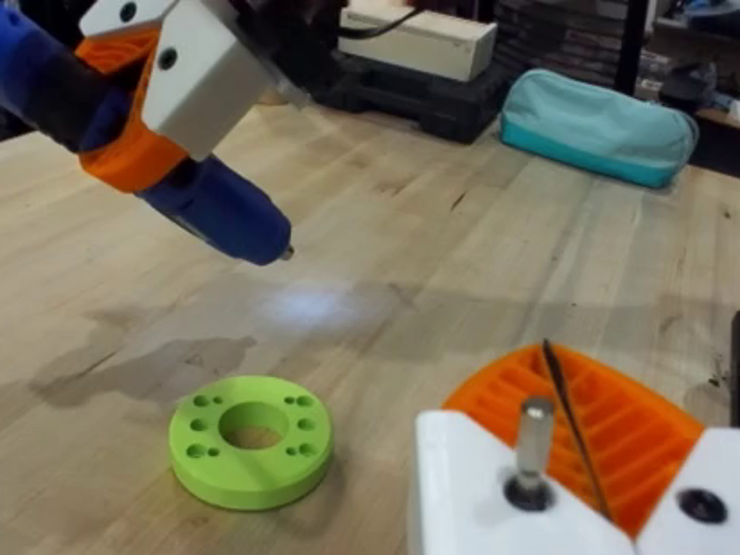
How far off is the teal pouch at pixel x=599, y=126 from whoever took this picture, in m? -> Around 0.801 m.
Would the teal pouch at pixel x=599, y=126 make it through a 0.2 m-wide passage? -> yes
Give me a length estimate for the teal pouch at pixel x=599, y=126. Answer in m. -> Best guess, 0.234 m.
